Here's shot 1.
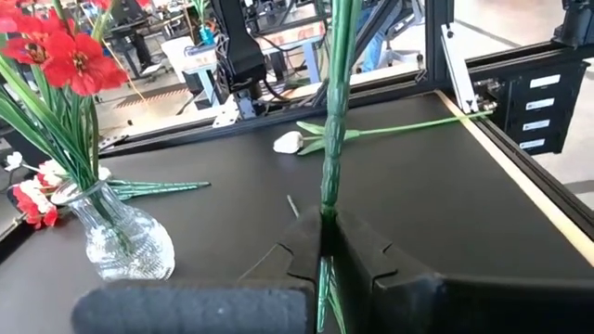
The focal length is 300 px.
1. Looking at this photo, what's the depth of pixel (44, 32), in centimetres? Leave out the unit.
17.7
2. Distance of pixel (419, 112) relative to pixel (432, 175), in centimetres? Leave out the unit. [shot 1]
16.9
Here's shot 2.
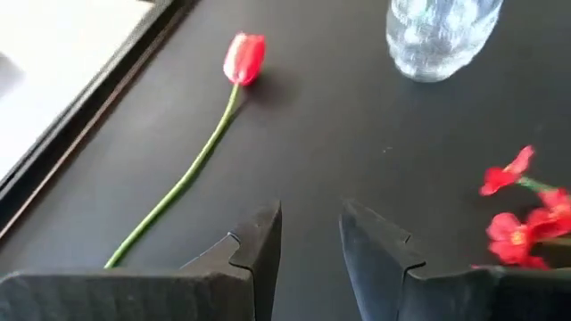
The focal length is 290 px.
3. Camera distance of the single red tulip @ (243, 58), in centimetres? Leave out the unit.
25.2
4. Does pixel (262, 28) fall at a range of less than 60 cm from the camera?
yes
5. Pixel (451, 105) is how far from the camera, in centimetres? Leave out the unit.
21.9
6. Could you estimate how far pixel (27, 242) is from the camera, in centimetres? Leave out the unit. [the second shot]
25.1
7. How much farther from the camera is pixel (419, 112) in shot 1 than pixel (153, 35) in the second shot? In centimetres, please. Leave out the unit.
15.8
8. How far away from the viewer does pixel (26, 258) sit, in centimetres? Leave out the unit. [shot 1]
42.5
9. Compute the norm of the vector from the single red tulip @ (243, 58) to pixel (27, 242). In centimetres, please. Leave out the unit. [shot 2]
24.9
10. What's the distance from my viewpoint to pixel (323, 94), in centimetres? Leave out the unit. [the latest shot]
25.0
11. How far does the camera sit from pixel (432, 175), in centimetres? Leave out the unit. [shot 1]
35.7
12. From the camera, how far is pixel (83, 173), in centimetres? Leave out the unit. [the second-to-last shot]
25.6
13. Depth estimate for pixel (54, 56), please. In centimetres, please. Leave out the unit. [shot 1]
17.3
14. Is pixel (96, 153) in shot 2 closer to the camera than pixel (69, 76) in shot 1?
no
